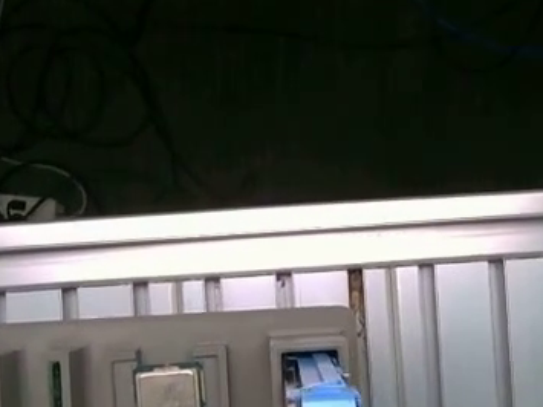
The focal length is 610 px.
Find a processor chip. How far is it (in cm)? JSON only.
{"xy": [169, 389], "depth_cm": 31.6}
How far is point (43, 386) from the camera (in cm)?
32.4
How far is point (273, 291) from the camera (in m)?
0.338
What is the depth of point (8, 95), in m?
1.166
